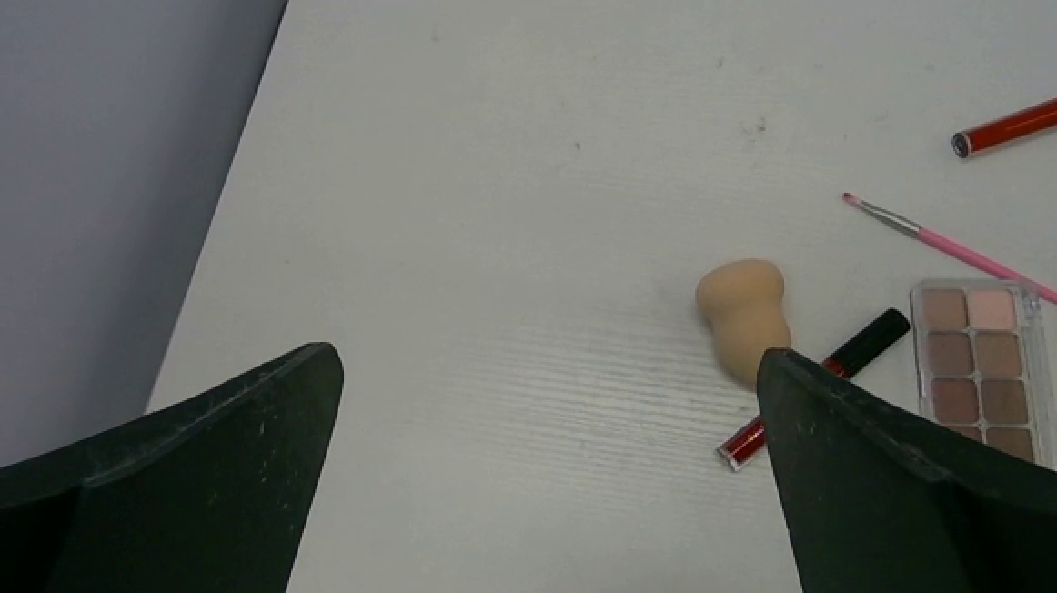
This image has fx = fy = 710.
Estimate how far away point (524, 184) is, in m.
0.373
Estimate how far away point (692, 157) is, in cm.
36.6
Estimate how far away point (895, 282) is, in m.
0.332
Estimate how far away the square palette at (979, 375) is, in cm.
30.5
